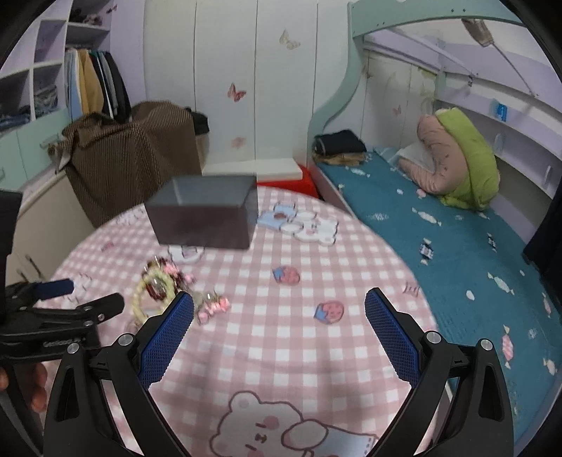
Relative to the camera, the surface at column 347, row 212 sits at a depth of 972 mm.
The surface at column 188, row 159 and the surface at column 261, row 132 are 635 mm apart.
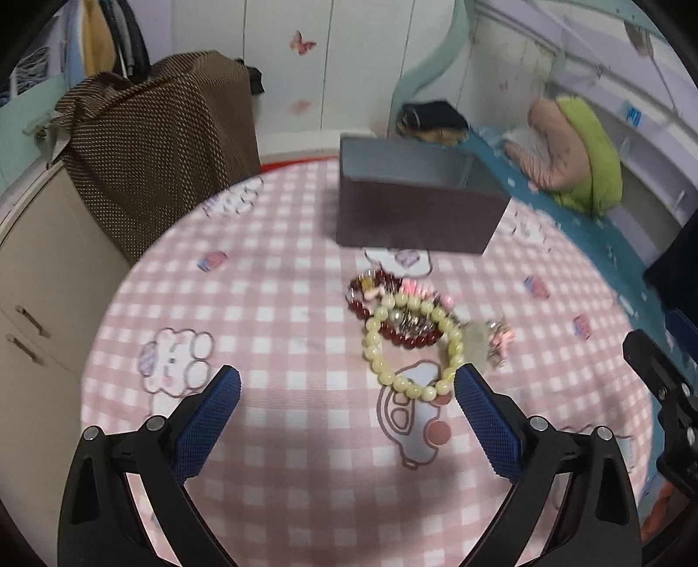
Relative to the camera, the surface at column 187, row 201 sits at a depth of 585 mm.
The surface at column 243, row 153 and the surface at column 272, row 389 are 881 mm apart.
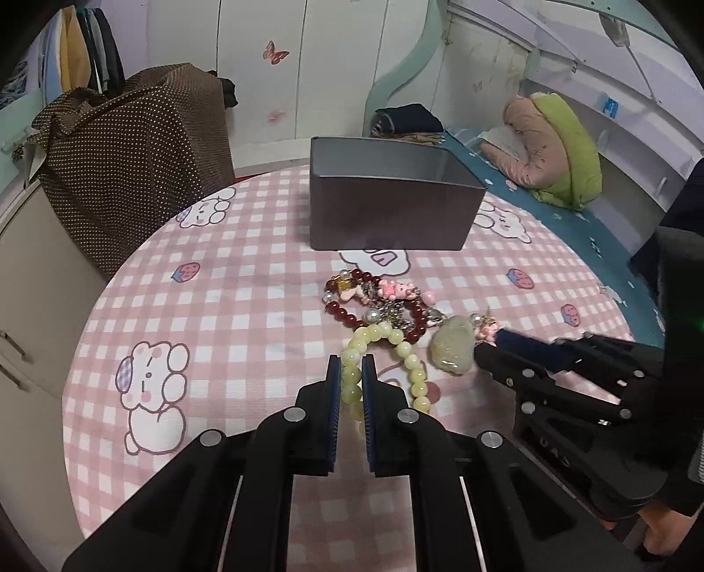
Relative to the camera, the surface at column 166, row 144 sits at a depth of 454 mm.
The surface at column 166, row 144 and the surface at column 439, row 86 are 1509 mm apart.
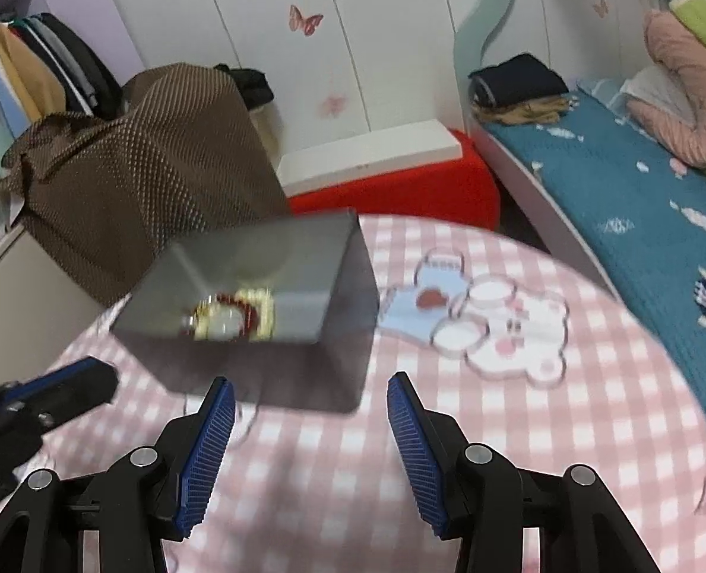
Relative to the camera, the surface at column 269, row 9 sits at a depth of 1017 mm.
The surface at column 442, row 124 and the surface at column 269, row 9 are 797 mm apart.
